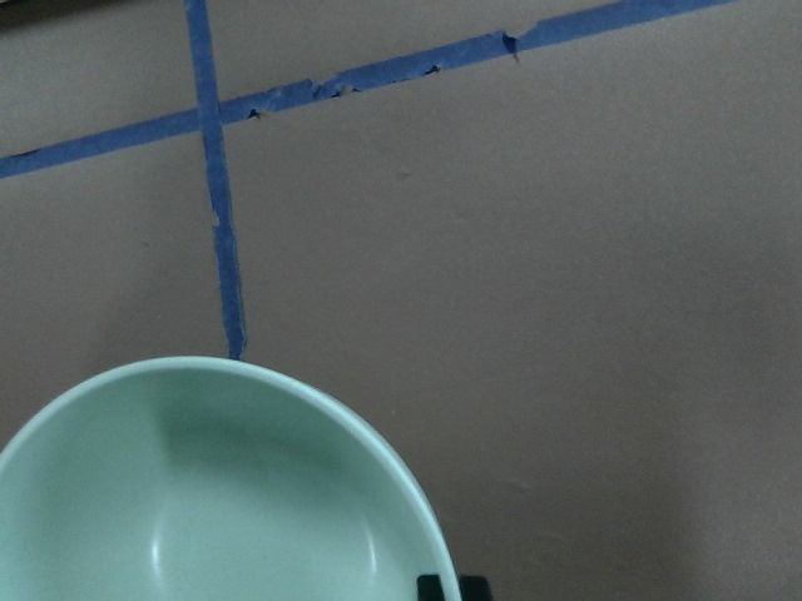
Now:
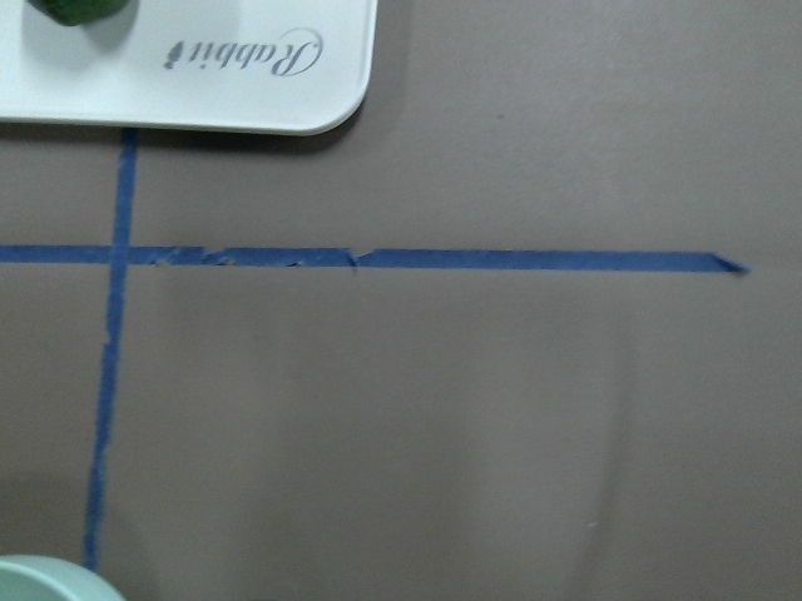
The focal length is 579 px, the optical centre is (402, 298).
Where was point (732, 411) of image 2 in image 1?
out of view
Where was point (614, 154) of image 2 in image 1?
out of view
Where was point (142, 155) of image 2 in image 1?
out of view
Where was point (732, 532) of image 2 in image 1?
out of view
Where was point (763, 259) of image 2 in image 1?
out of view
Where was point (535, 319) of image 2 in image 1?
out of view
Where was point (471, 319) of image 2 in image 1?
out of view
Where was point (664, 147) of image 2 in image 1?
out of view
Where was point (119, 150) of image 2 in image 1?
out of view
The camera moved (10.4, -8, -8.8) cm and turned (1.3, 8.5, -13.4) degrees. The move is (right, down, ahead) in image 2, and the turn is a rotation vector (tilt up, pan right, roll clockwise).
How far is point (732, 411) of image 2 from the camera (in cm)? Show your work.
Match in image 1: out of view, so can't triangulate
Depth by eye ≈ 29.3 cm
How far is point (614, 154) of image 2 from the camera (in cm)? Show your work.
Match in image 1: out of view, so can't triangulate
Depth by eye ≈ 30.9 cm
